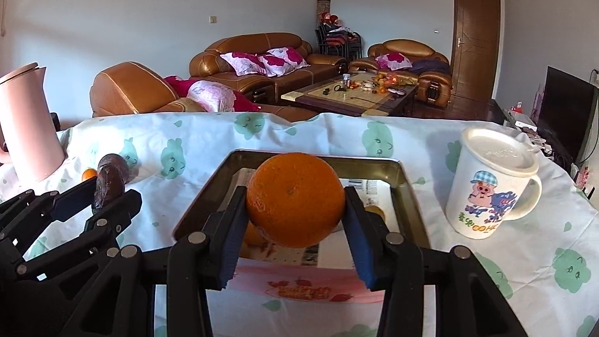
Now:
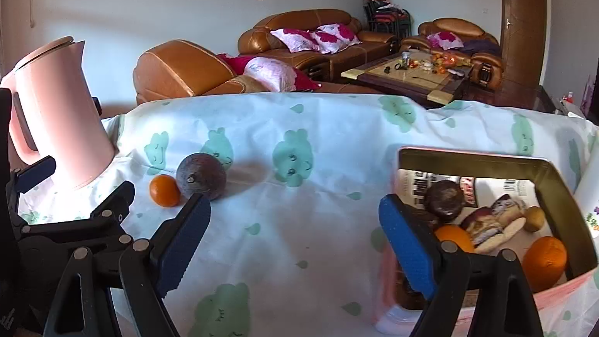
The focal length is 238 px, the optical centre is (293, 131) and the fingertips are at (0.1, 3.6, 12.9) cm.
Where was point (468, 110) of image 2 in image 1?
[316, 120]
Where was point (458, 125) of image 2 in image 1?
[298, 133]
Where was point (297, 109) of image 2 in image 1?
[178, 124]
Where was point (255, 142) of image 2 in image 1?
[150, 148]
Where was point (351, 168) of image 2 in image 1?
[209, 167]
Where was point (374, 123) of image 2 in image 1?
[227, 133]
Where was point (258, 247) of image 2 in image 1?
[136, 215]
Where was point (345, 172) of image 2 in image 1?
[206, 170]
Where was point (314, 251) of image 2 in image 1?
[167, 218]
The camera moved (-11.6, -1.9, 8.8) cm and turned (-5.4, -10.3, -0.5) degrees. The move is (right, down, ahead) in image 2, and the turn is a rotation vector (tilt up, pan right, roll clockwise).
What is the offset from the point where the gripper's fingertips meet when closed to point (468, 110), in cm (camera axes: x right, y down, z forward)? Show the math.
Same point in image 1: (316, 120)
Lens distortion: too large to triangulate
Depth by eye: about 22.0 cm
Right of the camera: about 20.3 cm
Down from the camera: about -2.4 cm
Offset = (right, down, depth) - fingertips = (20.3, -2.4, 22.0) - (0.1, 3.6, 12.9) = (20.2, -6.0, 9.1) cm
If I closed now, would that point be between the fingertips? no
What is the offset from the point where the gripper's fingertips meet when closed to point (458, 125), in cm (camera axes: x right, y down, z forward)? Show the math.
Same point in image 1: (298, 133)
Lens distortion: too large to triangulate
Depth by eye: about 21.0 cm
Right of the camera: about 17.7 cm
Down from the camera: about -0.6 cm
Offset = (right, down, depth) - fingertips = (17.7, -0.6, 21.0) - (0.1, 3.6, 12.9) = (17.6, -4.2, 8.1) cm
If I closed now, would that point be between the fingertips? no
